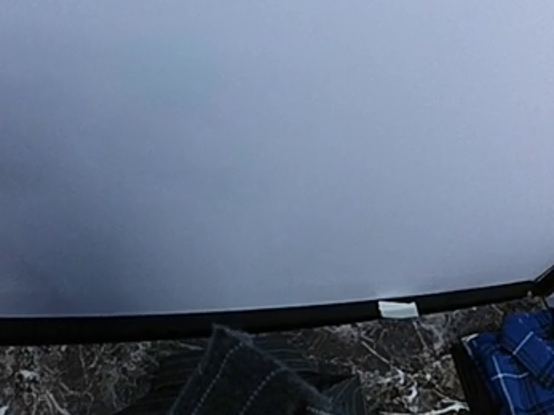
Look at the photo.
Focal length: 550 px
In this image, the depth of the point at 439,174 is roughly 50.3 cm.
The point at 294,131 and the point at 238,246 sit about 14.6 cm from each other.
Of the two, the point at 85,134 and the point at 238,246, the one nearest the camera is the point at 85,134.
